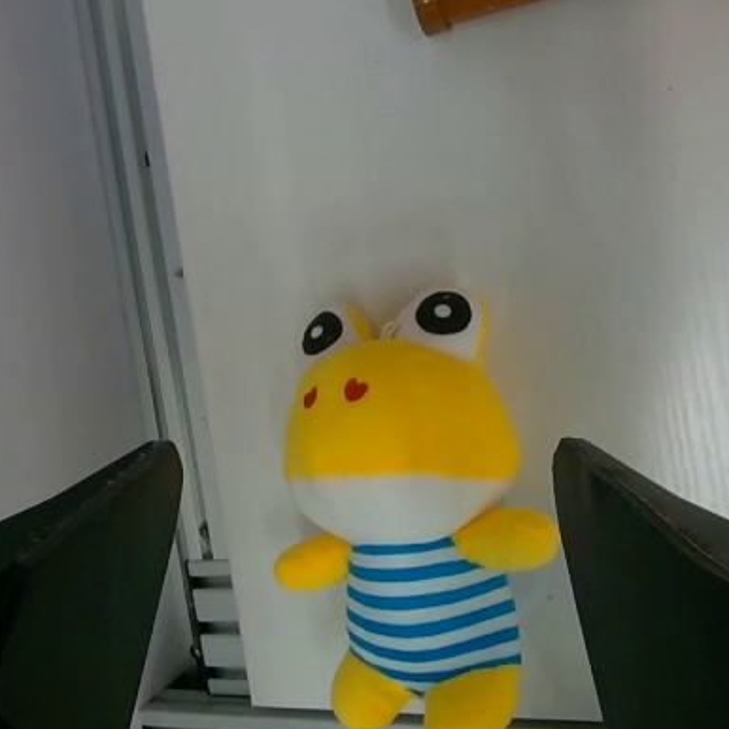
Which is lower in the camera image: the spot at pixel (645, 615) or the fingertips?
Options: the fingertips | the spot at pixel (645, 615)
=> the spot at pixel (645, 615)
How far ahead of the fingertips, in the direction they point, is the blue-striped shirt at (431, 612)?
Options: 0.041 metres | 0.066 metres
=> 0.041 metres
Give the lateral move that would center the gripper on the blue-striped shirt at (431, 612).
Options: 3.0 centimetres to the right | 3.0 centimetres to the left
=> 3.0 centimetres to the right
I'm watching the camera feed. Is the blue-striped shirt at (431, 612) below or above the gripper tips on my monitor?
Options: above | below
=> below
